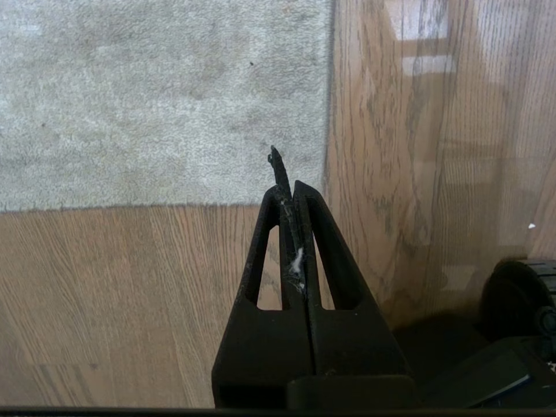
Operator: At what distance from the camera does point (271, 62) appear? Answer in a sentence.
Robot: It's roughly 41.3 cm from the lens.
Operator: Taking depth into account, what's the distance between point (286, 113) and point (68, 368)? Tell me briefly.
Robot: 54.7 cm or so.
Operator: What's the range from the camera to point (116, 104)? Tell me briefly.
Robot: Close to 42.8 cm.
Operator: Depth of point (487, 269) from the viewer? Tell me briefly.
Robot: Approximately 54.6 cm.
